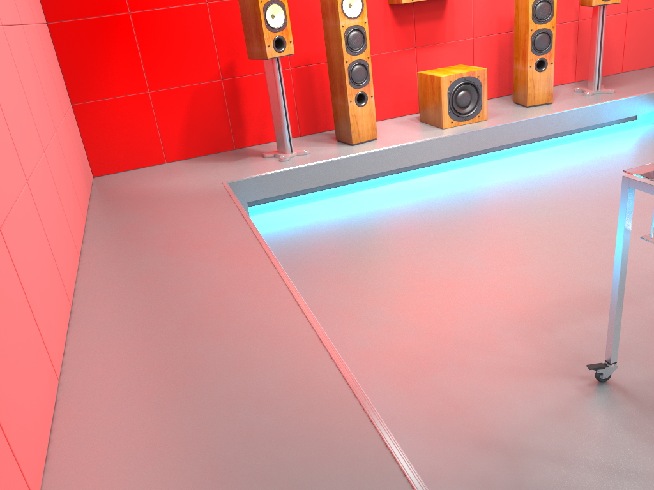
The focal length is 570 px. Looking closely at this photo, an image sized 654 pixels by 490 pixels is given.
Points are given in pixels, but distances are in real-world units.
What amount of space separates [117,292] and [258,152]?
78.7 inches

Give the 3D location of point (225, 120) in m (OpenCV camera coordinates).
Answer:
(-0.72, -0.89, 4.05)

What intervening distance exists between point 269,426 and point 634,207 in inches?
95.6

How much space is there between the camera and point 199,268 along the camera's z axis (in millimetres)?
2329

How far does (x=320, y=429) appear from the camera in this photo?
1.38 metres

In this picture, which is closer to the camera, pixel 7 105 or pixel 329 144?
pixel 7 105

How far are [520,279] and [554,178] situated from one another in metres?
1.36

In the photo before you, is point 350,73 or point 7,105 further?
point 350,73

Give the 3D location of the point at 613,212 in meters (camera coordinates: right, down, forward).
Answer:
(1.49, -0.17, 2.94)

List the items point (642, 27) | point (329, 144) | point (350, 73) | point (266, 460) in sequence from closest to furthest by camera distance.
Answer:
point (266, 460), point (350, 73), point (329, 144), point (642, 27)

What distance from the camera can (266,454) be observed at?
1330 millimetres

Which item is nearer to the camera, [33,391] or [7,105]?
[33,391]

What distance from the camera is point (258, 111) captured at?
411 centimetres

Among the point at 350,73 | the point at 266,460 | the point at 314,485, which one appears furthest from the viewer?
the point at 350,73

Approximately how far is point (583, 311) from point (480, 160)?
2062 millimetres

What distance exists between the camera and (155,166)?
13.1 ft

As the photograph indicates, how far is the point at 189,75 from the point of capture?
3.87 m

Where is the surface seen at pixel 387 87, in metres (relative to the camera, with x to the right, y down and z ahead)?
(0.46, -1.22, 4.36)

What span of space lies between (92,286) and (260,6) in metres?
1.95

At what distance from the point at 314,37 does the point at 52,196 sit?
2.40 m

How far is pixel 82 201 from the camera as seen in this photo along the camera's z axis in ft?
10.2

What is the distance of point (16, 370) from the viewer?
1353mm

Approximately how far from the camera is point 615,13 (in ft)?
15.7
